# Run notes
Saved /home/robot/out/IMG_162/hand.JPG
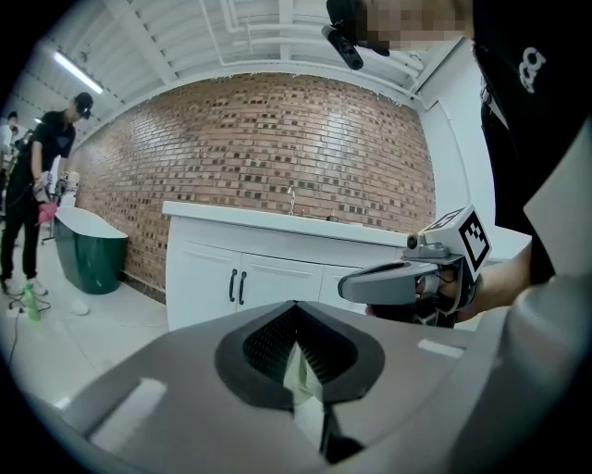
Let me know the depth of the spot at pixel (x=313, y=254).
0.479m from the camera.
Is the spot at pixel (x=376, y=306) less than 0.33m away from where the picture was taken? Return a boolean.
True
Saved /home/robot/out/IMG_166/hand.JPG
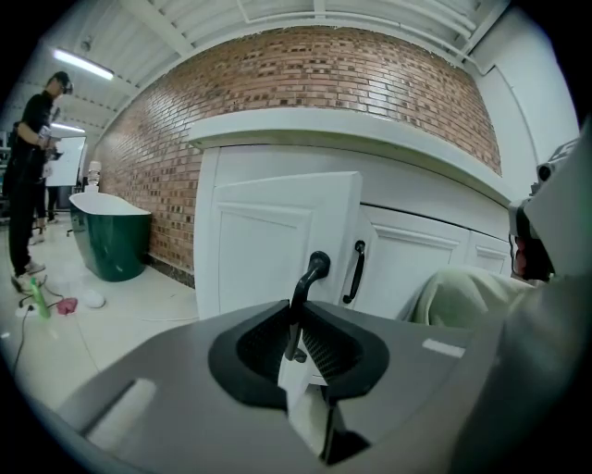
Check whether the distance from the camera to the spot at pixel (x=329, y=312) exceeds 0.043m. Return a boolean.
True
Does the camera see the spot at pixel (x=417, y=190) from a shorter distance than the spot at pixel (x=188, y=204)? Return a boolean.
True
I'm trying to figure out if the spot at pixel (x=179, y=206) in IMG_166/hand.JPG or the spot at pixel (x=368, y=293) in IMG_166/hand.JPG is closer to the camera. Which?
The spot at pixel (x=368, y=293) in IMG_166/hand.JPG is the nearer one.
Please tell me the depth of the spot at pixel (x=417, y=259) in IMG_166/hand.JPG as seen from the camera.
The spot at pixel (x=417, y=259) in IMG_166/hand.JPG sits about 0.218m away.
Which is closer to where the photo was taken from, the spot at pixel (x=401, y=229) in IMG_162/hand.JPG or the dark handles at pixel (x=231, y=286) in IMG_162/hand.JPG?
I'd say the dark handles at pixel (x=231, y=286) in IMG_162/hand.JPG.
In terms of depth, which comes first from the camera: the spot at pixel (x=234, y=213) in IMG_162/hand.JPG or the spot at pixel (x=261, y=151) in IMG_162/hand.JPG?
That's the spot at pixel (x=234, y=213) in IMG_162/hand.JPG.
